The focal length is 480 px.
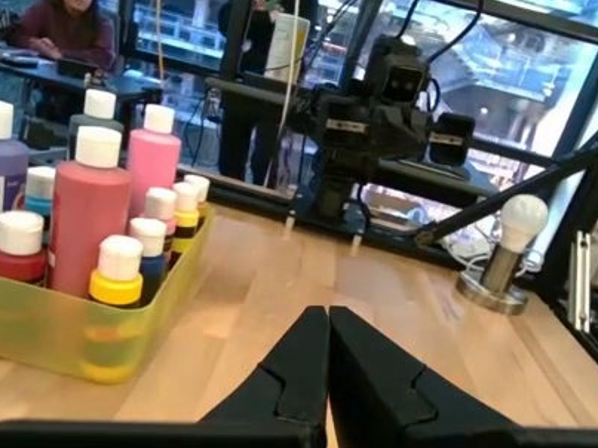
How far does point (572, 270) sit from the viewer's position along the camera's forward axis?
0.71 m

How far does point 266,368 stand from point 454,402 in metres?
0.03

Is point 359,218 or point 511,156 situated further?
point 511,156

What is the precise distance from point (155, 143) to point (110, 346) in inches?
8.41

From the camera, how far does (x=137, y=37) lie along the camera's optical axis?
10.920 ft

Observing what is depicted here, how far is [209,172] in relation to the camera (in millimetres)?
874

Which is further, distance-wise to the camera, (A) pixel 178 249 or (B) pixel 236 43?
(B) pixel 236 43

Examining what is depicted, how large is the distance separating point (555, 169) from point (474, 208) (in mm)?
123

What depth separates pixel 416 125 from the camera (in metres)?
0.55

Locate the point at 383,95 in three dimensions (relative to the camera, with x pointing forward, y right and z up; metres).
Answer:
(0.596, 0.102, 0.156)

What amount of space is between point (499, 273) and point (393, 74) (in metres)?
0.31

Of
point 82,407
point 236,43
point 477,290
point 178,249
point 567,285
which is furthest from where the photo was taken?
point 236,43

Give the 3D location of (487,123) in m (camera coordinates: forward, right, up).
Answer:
(3.599, 1.374, 0.731)

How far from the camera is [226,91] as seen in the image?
1.20 metres

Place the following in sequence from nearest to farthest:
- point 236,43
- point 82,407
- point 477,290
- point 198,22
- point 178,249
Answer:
point 82,407 → point 178,249 → point 477,290 → point 236,43 → point 198,22

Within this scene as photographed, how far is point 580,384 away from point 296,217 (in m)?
0.43

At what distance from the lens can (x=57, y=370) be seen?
1.045 feet

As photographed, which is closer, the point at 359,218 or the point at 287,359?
the point at 287,359

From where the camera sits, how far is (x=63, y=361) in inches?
12.39

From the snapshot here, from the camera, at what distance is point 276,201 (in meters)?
0.80

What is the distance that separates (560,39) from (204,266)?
369.6cm

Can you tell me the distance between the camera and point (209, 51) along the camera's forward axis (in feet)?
11.13

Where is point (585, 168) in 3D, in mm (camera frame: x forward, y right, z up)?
(707, 411, 80)
